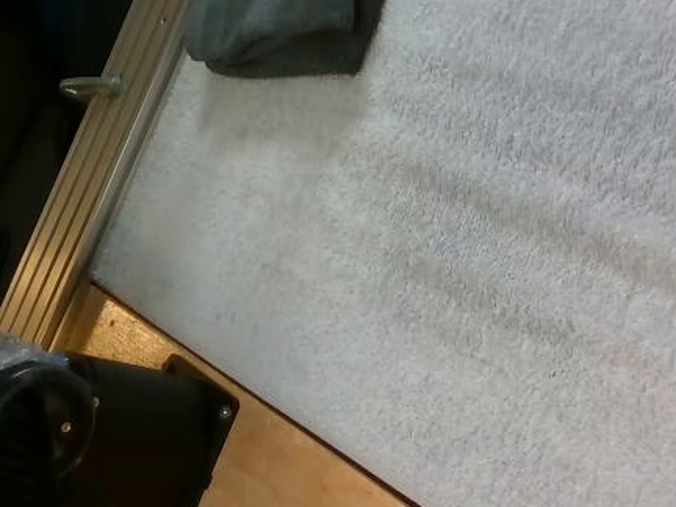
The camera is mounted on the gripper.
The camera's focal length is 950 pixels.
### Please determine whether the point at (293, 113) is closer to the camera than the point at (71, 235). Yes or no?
yes

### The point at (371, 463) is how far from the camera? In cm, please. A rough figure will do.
about 49 centimeters

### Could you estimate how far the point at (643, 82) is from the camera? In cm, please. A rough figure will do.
about 43 centimeters

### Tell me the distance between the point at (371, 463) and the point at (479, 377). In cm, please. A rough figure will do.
about 8 centimeters

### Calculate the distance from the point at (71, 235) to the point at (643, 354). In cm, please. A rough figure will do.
about 52 centimeters

